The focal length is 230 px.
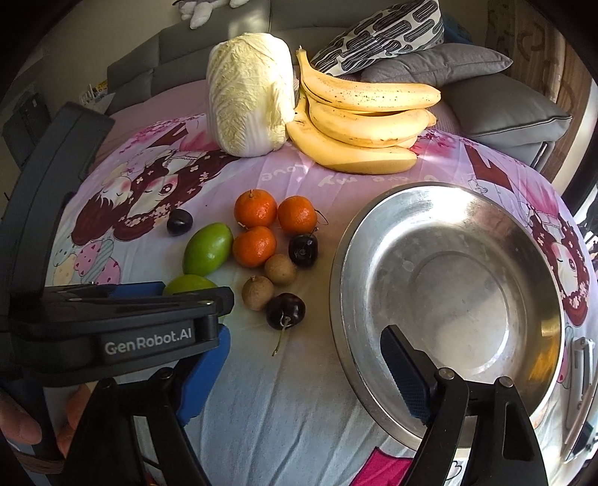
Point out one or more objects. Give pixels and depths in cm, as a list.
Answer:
- metal plate (374, 232): 17.8 cm

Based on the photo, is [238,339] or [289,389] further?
[238,339]

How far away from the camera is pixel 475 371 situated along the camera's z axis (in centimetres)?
12.9

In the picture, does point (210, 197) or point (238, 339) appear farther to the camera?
point (210, 197)

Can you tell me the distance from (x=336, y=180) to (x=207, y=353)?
0.22m

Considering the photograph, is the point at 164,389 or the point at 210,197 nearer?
the point at 164,389

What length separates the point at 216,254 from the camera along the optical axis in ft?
0.59

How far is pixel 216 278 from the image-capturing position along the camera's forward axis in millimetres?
189

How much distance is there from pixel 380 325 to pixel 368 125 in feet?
0.68

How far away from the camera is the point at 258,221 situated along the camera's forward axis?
0.640 feet

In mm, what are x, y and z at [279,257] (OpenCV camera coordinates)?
(-18, -5, 177)

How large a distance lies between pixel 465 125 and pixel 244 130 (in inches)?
17.48

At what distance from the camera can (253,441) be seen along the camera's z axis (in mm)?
117

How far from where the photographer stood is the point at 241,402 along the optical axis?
133mm

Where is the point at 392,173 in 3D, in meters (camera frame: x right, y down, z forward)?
(0.110, -0.110, 0.252)

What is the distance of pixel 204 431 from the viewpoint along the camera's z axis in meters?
0.12

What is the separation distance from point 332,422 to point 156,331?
0.12 metres

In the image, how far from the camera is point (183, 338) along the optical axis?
75 millimetres
